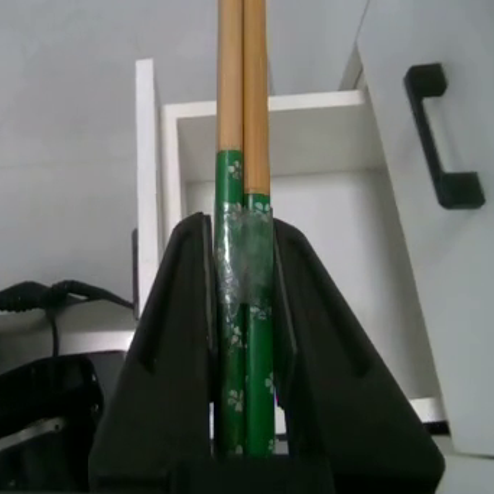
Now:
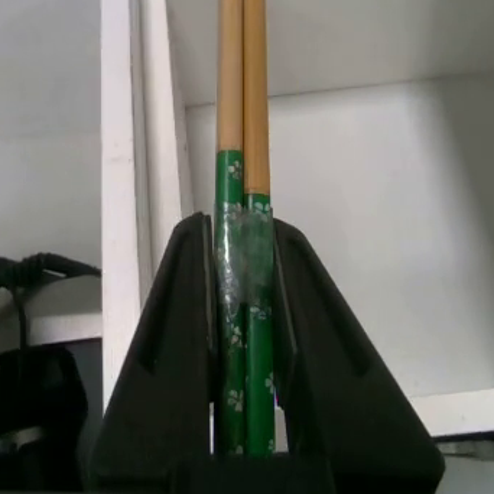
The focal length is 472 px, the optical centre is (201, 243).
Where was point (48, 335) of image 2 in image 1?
[74, 347]
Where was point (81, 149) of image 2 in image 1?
[92, 177]
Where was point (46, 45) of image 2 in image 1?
[60, 79]
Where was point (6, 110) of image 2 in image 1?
[26, 139]
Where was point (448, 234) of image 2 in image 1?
[372, 285]
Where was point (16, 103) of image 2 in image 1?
[34, 133]
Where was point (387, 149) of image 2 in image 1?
[333, 217]
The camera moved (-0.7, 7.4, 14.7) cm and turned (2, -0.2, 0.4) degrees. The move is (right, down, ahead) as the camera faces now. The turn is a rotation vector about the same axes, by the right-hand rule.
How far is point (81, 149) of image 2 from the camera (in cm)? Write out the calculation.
Same point in image 1: (92, 177)
Lens distortion: small
With the camera's turn undone = (92, 177) rotated by (-2, 0.2, -0.4) degrees = (94, 195)
Disparity in y = 195 - 149 = 46 px
Pixels from centre = 195 - 243 = -48 px
Depth = (focal length * move down - pixels from centre * move ahead) / disparity = (472 * 7.4 - (-48) * 14.7) / 46 = (3492.8 - (-705.6)) / 46 = 4198.4 / 46 = 91.3 cm
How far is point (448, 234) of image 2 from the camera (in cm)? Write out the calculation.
Same point in image 1: (372, 285)
Lens distortion: small
With the camera's turn undone = (372, 285) rotated by (-2, 0.2, -0.4) degrees = (375, 301)
Disparity in x = 375 - 448 = -73 px
Pixels from centre = 375 - 201 = 174 px
Depth = (focal length * move right - pixels from centre * move ahead) / disparity = (472 * (-0.7) - 174 * 14.7) / (-73) = (-330.4 - 2557.8) / (-73) = -2888.2 / (-73) = 39.6 cm
